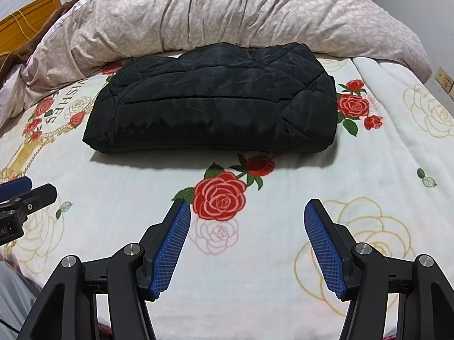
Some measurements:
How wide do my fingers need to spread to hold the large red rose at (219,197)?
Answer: approx. 3.3 in
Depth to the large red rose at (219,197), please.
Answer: approx. 14.1 in
